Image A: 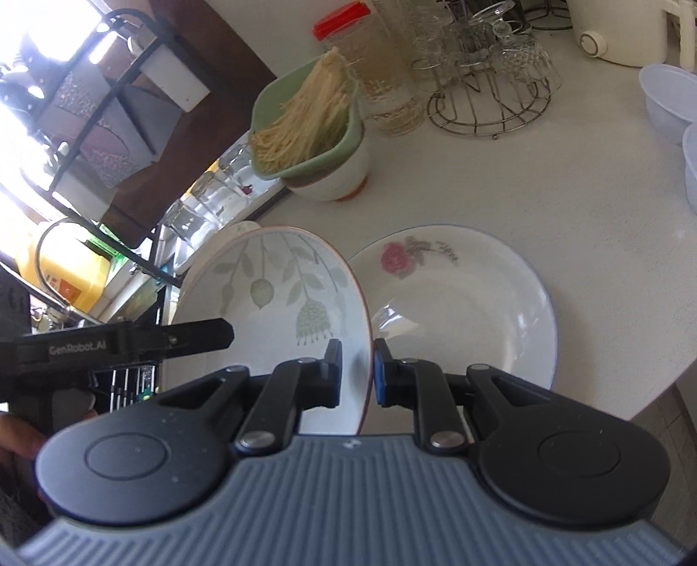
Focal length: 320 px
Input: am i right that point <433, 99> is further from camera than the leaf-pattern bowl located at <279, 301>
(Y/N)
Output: Y
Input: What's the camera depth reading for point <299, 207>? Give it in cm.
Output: 42.8cm
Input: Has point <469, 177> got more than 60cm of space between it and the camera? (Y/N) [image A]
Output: N
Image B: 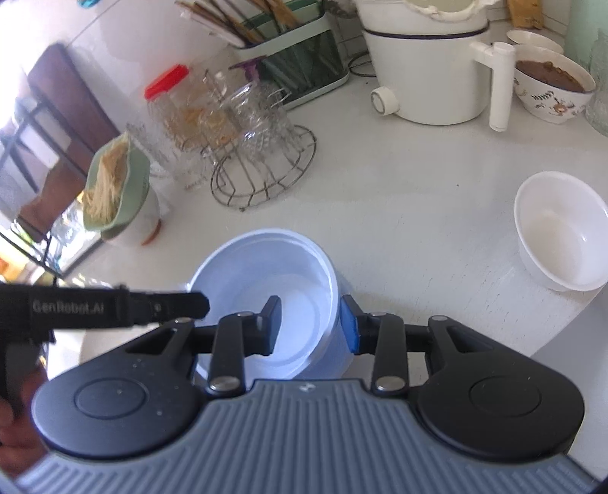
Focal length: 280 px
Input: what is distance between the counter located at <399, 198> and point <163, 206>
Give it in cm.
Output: 37.8cm
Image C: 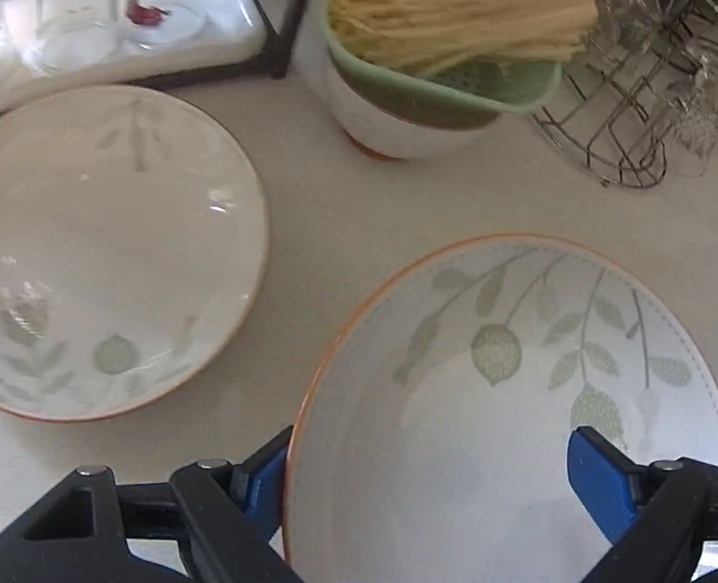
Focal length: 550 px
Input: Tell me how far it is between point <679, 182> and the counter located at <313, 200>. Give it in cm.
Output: 35.9cm
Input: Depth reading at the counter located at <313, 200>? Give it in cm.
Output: 31.8cm
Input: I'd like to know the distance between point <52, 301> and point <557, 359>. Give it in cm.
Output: 23.1cm
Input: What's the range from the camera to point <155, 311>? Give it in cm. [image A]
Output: 54.0cm
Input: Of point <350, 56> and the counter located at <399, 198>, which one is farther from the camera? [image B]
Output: Point <350, 56>
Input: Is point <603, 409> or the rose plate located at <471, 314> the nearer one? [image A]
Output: Point <603, 409>
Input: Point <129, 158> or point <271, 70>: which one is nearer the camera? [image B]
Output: Point <129, 158>
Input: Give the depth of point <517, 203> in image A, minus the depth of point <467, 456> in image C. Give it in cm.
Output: 9.2cm
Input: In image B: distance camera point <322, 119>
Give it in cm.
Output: 41.1cm
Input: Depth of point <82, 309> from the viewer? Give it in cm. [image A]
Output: 63.3cm
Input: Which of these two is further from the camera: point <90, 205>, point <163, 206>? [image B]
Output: Point <163, 206>
